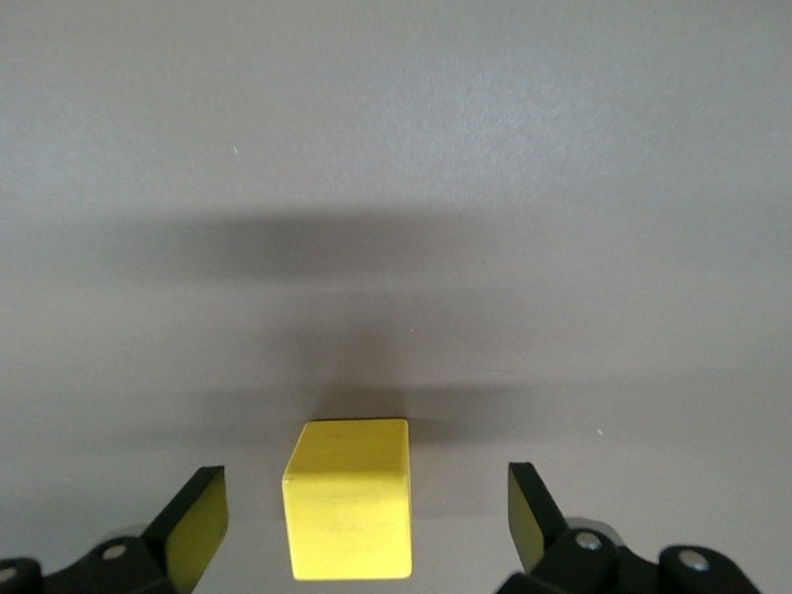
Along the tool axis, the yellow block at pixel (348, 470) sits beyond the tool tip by 0.9 inches.
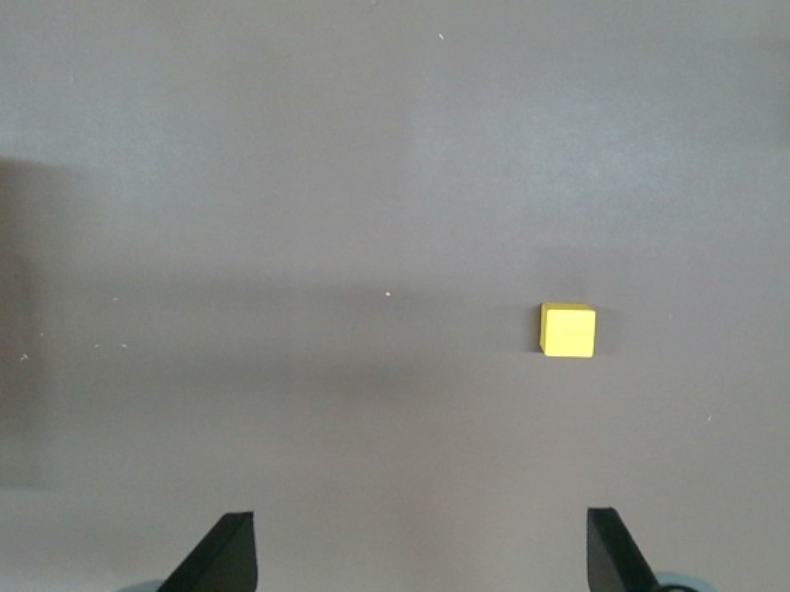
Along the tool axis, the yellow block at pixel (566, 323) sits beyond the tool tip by 16.3 inches.
